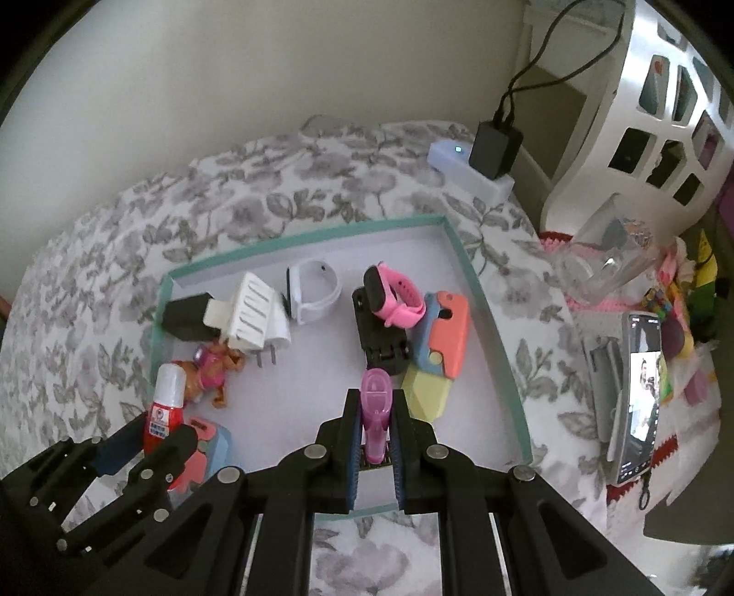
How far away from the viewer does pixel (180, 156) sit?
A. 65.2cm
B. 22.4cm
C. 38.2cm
C. 38.2cm
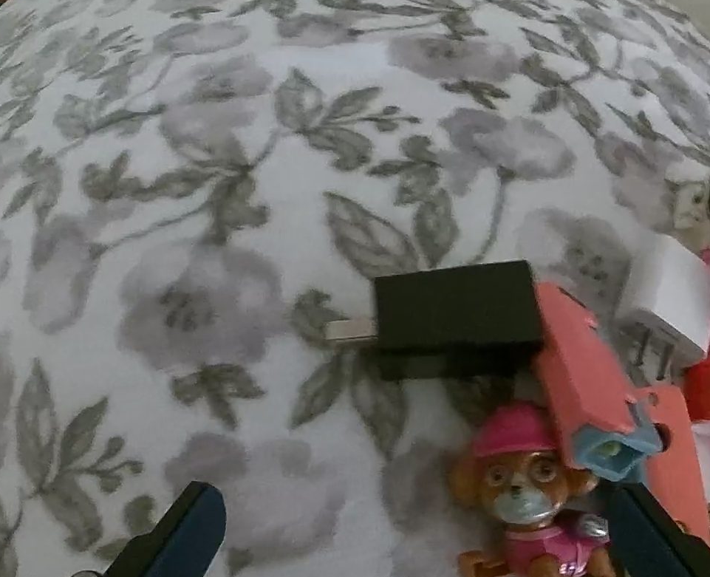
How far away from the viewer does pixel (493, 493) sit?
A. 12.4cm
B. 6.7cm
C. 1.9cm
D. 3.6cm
A. 12.4cm
